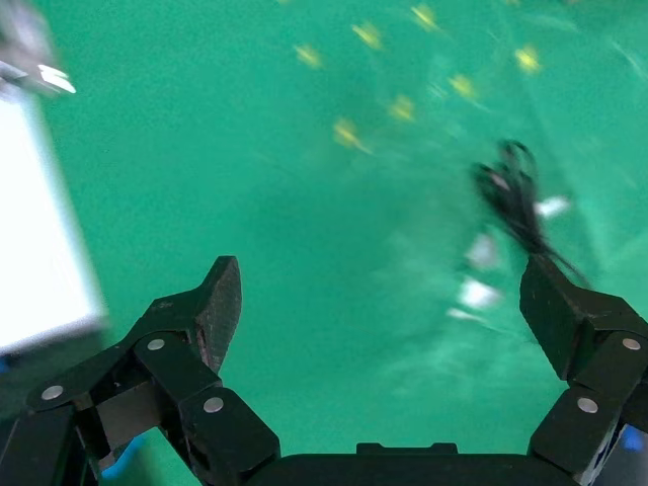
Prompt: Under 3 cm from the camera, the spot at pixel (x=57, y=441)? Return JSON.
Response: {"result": false}

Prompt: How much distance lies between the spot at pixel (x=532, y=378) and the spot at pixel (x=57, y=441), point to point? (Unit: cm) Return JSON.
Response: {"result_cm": 29.7}

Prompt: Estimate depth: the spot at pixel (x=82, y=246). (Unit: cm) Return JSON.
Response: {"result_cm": 30.8}

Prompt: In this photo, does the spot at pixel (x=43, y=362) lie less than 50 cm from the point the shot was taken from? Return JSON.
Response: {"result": true}

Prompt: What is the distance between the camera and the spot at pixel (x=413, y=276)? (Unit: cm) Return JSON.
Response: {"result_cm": 30.1}

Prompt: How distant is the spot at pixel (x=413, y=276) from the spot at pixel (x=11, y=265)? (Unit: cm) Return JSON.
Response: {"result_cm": 27.2}

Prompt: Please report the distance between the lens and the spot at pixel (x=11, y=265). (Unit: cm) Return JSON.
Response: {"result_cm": 31.0}

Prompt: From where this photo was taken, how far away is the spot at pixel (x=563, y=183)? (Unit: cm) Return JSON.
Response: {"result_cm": 30.6}

